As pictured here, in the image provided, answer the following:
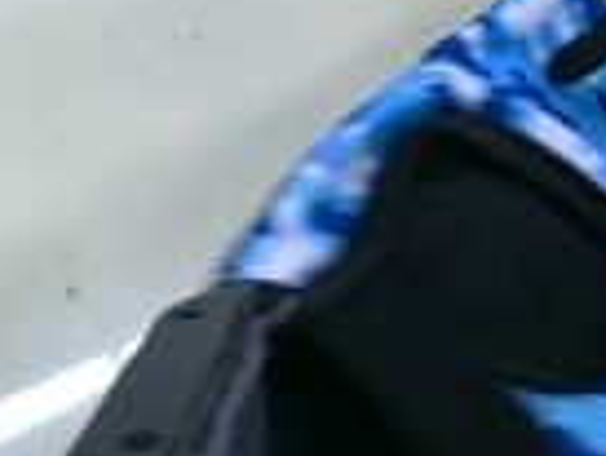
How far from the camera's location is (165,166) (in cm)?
21.3

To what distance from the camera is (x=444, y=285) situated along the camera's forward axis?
16.2 centimetres

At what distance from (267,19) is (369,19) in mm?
25

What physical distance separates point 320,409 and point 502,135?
58 millimetres

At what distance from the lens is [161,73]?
223 mm

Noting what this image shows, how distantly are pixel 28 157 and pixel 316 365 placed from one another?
8.6 centimetres

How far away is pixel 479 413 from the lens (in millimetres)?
153

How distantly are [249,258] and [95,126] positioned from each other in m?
0.07

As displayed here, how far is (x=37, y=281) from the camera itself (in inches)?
7.75

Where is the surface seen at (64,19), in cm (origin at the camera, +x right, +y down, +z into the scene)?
(-5.2, -4.6, 22.4)

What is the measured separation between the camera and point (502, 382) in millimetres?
156

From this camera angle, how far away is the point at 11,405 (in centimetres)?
18.6

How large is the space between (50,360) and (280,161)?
0.07 m

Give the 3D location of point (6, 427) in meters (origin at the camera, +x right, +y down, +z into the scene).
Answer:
(-0.055, 0.037, 0.183)

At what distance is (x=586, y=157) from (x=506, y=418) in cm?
5.1

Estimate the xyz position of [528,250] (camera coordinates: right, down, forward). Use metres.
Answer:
(0.039, 0.004, 0.164)

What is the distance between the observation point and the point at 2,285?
0.20 m

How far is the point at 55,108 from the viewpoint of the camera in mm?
214
